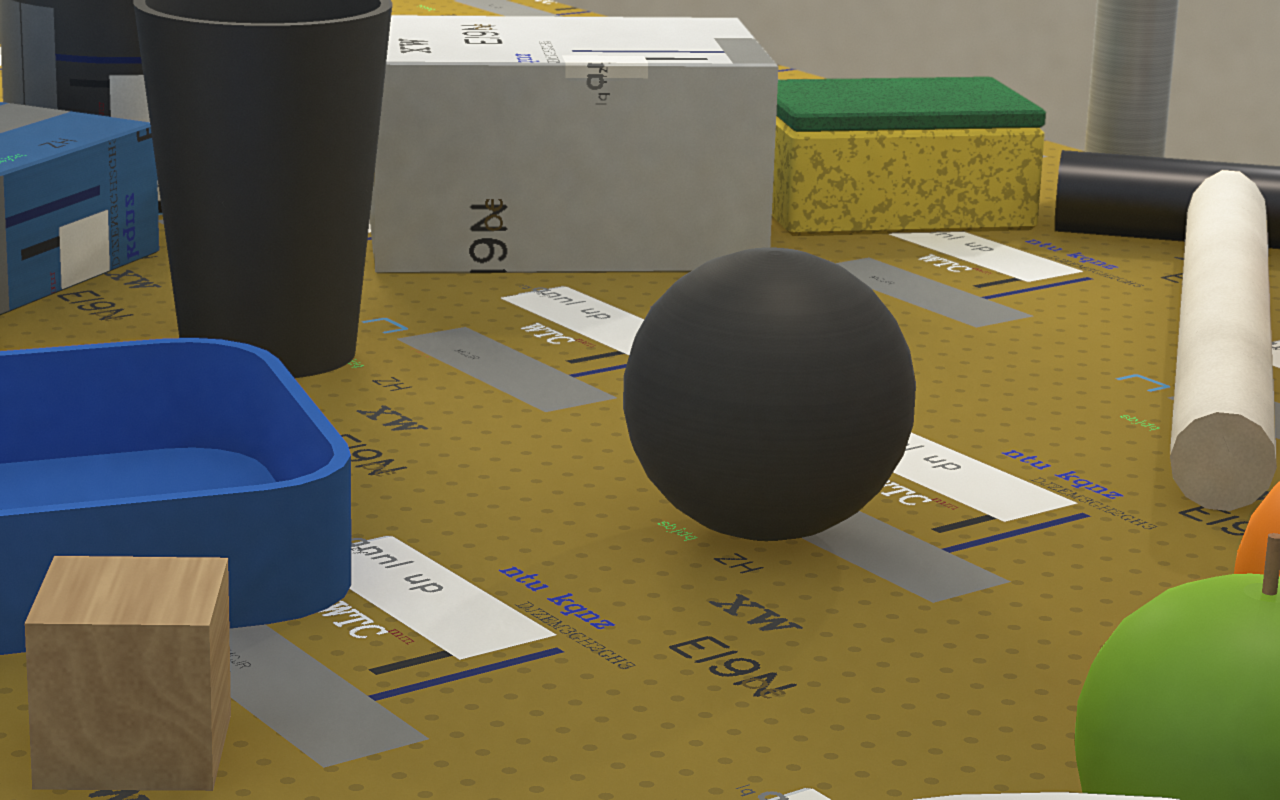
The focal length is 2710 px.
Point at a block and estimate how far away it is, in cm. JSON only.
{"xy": [129, 673], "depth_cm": 48.7}
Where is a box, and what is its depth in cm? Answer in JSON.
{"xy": [572, 145], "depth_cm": 82.1}
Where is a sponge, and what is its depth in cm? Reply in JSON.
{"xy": [905, 156], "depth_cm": 88.2}
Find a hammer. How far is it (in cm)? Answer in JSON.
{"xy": [1213, 301], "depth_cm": 73.5}
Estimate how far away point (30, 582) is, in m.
0.55
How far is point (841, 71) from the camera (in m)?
3.82
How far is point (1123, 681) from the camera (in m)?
0.45
